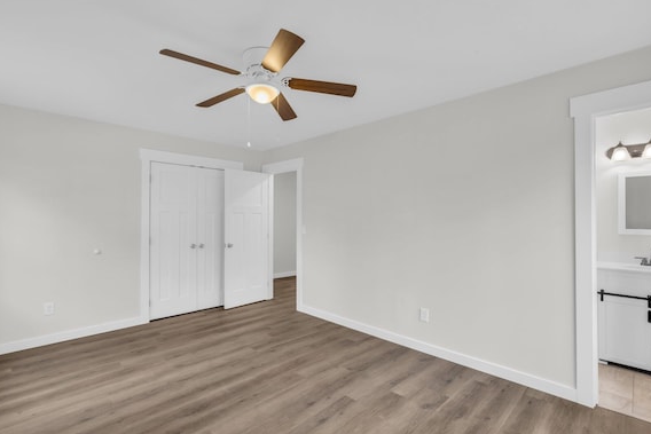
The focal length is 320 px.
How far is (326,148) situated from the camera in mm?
4262

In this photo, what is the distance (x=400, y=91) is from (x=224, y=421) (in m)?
2.93

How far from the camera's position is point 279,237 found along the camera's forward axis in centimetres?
738

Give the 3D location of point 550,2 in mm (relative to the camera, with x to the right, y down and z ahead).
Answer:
(1191, -1136, 1740)

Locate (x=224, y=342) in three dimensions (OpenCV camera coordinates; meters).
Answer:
(-1.09, 1.36, 3.36)

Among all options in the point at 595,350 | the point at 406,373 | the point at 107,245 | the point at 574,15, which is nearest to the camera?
the point at 574,15

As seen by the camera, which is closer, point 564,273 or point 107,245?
point 564,273

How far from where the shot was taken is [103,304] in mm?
3637

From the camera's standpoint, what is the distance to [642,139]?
3210 mm

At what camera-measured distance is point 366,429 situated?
6.66 ft

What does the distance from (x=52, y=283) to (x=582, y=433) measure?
4759 mm

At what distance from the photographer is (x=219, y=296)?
4.71m

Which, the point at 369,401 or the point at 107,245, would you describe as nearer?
the point at 369,401

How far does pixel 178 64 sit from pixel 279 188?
5.12 meters

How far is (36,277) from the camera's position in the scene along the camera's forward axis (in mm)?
3200

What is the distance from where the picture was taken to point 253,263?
494 cm

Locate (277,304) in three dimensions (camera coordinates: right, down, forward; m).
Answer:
(-0.76, 1.37, 4.94)

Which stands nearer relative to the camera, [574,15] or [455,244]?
[574,15]

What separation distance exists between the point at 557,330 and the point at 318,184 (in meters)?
2.98

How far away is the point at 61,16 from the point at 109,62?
511mm

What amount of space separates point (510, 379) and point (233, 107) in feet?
11.6

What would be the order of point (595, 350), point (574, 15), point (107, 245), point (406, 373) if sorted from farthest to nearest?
point (107, 245) → point (406, 373) → point (595, 350) → point (574, 15)

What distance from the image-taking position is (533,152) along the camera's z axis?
259 centimetres
